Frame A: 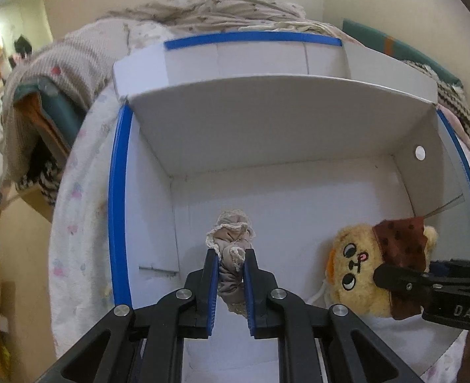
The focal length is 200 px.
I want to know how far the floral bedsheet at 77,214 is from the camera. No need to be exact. Around 9in.
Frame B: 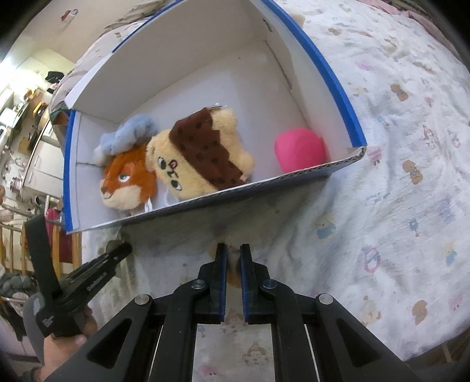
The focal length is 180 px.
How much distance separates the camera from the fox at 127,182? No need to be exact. 8in or so.
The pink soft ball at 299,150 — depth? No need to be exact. That's 5in.
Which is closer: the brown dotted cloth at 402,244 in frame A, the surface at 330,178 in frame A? The brown dotted cloth at 402,244 in frame A, by the look of it.
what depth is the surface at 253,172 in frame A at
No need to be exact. Looks like 9in.
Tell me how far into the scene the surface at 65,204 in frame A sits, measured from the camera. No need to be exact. 9in, roughly.
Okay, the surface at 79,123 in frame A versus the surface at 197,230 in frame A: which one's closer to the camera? The nearer one is the surface at 197,230 in frame A.
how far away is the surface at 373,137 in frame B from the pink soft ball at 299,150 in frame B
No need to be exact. Around 4in.
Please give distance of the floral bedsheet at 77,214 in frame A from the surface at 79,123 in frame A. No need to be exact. I'd say 9in.
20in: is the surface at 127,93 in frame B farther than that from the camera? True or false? False
